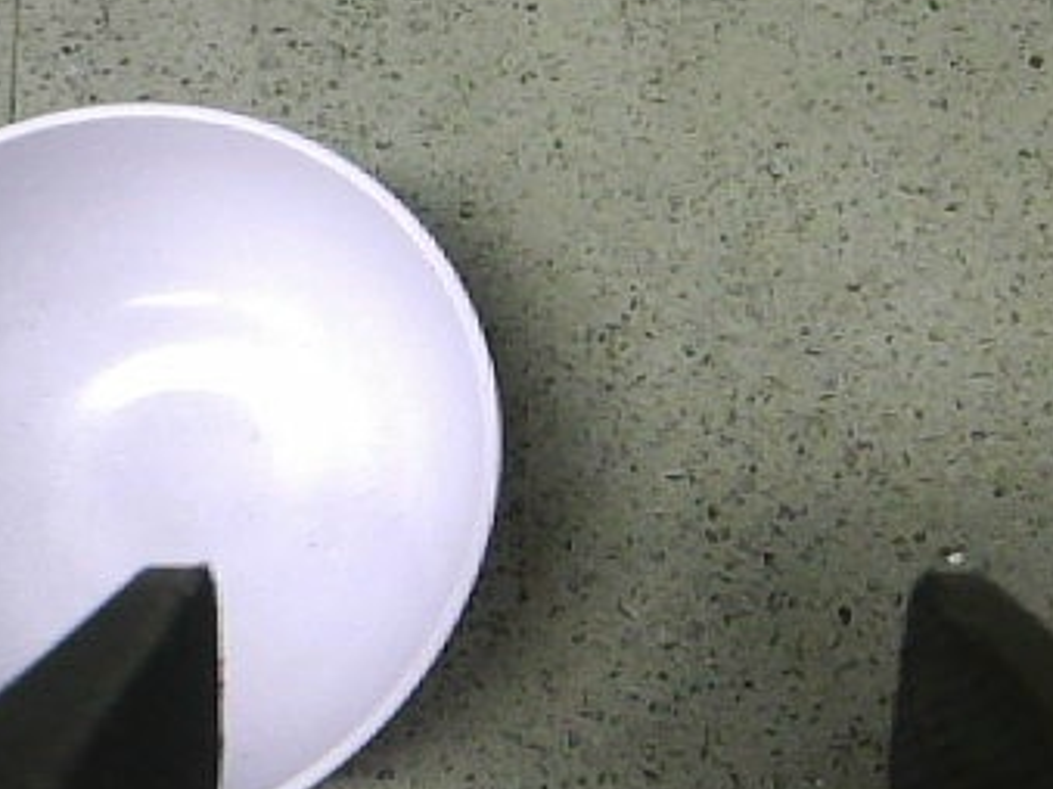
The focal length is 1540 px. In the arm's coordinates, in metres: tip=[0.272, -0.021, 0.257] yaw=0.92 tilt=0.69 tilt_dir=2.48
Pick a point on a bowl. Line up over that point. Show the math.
Bowl: pixel (110, 445)
Going straight down, the gripper lands at: (534, 759)
Gap right in the picture ≈ -0.088 m
Gap up in the picture ≈ 0.059 m
Picture right, in the arm's axes = (cos(yaw), sin(yaw)) = (cos(0.92), sin(0.92)) = (0.606, 0.796)
Picture up, in the arm's axes = (-sin(yaw), cos(yaw)) = (-0.796, 0.606)
Move = gap right × picture right + gap up × picture up = -0.088 × (0.606, 0.796) + 0.059 × (-0.796, 0.606) = (-0.100, -0.034) m
Target = tip + move = (0.272, -0.021) + (-0.100, -0.034) = (0.172, -0.055) m
Length of the move = √((-0.100)² + (-0.034)²) = 0.106 m
Lined up to begin with (within 0.02 m)? 0.106 ≥ 0.02, so no
